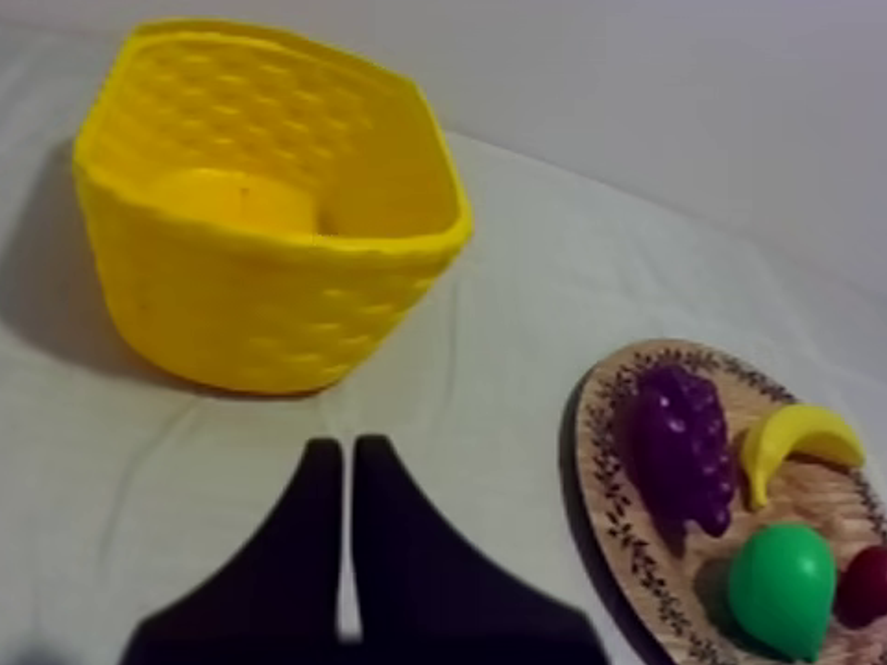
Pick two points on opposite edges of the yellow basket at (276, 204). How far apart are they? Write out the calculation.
Actual size ≈ 17.8 cm
Opposite edges: (79, 132), (427, 287)
Apparent size = √((427 - 79)² + (287 - 132)²) = 381 px
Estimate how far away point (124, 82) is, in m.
0.385
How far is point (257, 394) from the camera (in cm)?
37.0
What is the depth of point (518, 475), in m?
0.378
